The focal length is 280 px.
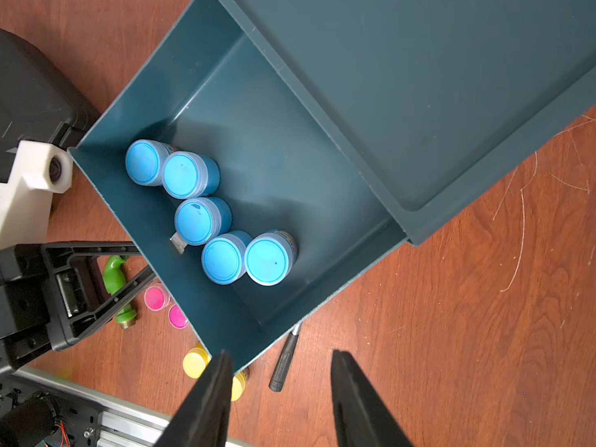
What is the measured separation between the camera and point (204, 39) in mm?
205

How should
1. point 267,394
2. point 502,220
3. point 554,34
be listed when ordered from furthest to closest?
point 267,394
point 502,220
point 554,34

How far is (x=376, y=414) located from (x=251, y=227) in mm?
201

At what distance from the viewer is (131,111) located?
212 mm

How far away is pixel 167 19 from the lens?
0.37m

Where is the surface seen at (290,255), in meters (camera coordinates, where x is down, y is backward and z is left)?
(0.023, -0.218, 0.007)

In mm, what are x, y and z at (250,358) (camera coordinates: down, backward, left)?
(98, -217, 38)

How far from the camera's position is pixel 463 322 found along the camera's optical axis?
35.0 centimetres

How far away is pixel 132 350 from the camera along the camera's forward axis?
0.41 meters

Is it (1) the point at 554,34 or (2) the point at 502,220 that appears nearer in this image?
(1) the point at 554,34

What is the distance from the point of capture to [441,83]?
0.13 metres

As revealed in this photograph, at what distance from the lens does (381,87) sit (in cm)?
13.7

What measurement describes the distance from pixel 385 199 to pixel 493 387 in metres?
0.35

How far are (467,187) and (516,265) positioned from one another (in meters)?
0.28

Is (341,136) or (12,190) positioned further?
(12,190)

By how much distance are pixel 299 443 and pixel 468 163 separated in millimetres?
409

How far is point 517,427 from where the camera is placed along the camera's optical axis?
1.157ft
